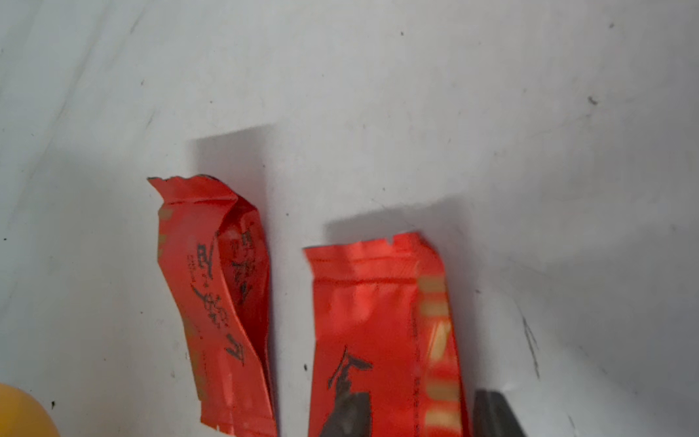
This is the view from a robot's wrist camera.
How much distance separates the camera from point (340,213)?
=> 15.4 centimeters
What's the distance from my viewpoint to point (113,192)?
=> 27.9 centimeters
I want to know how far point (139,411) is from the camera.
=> 26.4 centimeters
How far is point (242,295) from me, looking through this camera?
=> 17.6 centimeters
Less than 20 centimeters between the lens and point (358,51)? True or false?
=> true
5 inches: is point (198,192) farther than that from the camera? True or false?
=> true
